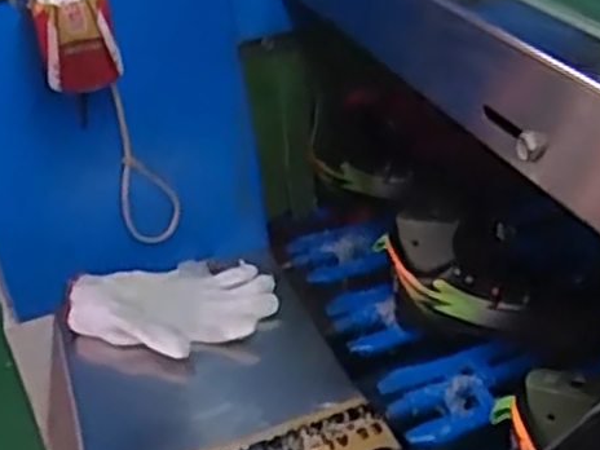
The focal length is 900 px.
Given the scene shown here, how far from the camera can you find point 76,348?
927mm

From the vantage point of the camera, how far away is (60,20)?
77.1 centimetres

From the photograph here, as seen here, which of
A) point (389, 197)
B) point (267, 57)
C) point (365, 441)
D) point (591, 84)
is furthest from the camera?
point (389, 197)

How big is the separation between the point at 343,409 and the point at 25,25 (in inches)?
17.59

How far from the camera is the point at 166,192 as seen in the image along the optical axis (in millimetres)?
941

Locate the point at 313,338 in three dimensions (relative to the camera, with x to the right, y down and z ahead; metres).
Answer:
(0.014, 0.112, 0.901)

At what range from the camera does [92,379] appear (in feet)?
3.049

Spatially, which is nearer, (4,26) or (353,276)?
(4,26)

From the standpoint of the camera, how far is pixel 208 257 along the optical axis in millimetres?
990

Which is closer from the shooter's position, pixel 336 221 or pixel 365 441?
pixel 365 441

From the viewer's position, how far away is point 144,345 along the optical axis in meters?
0.882

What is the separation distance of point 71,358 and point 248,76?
1.109ft

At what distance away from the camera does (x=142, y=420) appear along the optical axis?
92.6 centimetres

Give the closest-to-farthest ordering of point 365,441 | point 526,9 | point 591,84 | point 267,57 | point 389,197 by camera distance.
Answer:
point 591,84 < point 526,9 < point 365,441 < point 267,57 < point 389,197

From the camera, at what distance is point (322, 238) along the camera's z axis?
41.46 inches

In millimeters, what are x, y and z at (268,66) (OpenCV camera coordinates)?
(-33, -167, 944)

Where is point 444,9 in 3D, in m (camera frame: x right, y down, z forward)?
(0.085, -0.128, 0.522)

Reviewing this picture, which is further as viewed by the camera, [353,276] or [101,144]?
[353,276]

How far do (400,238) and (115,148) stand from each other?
0.298 m

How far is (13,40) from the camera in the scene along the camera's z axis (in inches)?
33.83

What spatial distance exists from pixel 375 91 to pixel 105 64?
39.5 centimetres

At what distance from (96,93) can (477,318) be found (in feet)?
1.375

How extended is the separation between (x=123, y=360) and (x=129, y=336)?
0.032m
